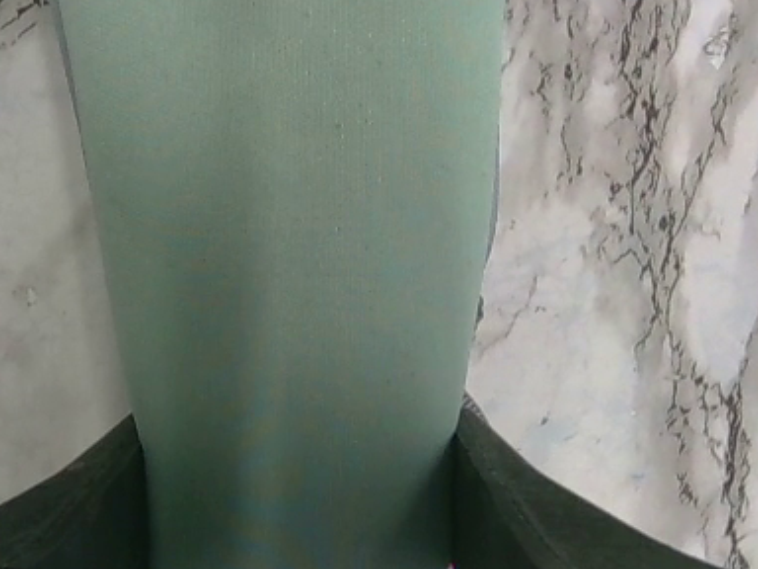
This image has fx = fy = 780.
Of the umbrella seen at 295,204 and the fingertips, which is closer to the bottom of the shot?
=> the fingertips
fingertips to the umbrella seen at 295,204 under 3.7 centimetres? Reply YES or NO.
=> NO
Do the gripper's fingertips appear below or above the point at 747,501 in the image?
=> above
